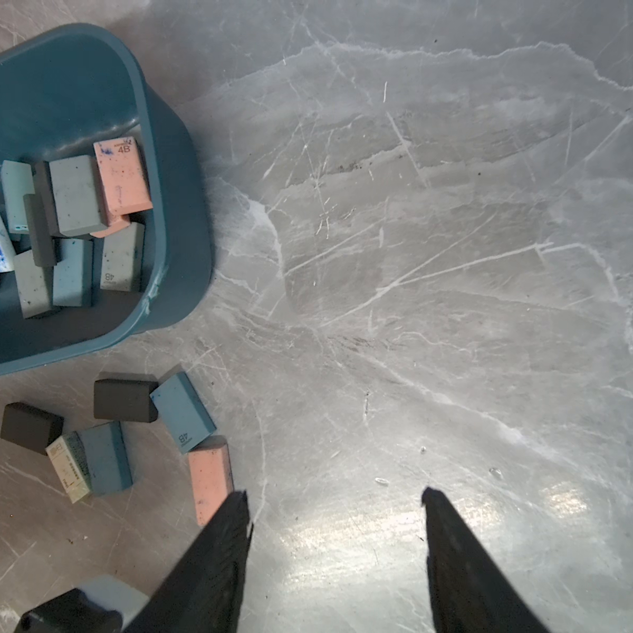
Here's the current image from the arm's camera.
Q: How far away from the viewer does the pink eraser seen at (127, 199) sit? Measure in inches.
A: 8.8 inches or so.
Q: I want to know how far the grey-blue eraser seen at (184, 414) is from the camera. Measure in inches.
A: Its depth is about 9.2 inches.
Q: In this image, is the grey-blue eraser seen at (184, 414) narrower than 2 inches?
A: Yes
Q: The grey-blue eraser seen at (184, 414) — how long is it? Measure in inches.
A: About 1.7 inches, I think.
